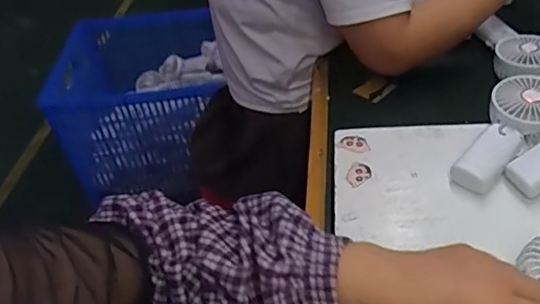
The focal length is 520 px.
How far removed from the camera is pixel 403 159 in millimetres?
610

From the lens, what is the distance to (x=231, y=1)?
2.785ft

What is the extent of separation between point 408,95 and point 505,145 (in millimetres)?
220

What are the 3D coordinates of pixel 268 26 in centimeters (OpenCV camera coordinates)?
(-0.1, -20.2, 84.6)

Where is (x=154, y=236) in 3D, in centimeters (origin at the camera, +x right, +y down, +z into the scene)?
(-8.1, 6.0, 37.9)

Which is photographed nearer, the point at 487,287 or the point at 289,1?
the point at 487,287

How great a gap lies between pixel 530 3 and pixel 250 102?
1.933 feet

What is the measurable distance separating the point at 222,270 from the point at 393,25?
492 mm

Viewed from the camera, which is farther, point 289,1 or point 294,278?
point 289,1

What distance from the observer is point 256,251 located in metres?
0.355

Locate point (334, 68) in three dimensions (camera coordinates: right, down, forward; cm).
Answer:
(10.4, -13.3, 83.3)

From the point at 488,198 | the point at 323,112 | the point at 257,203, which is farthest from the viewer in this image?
the point at 323,112

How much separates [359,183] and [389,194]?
0.038 meters

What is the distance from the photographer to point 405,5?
0.706 meters

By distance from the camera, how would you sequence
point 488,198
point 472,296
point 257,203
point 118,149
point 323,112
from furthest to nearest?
point 118,149
point 323,112
point 488,198
point 257,203
point 472,296

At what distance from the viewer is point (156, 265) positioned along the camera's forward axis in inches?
14.87

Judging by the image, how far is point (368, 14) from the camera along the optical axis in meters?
0.716

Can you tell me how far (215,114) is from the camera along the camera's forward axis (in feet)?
4.061

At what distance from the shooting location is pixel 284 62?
0.852 metres

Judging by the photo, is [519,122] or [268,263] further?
[519,122]

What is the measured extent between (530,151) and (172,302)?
41.0 centimetres

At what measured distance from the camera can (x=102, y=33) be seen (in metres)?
1.983

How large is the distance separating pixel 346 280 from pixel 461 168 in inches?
10.73
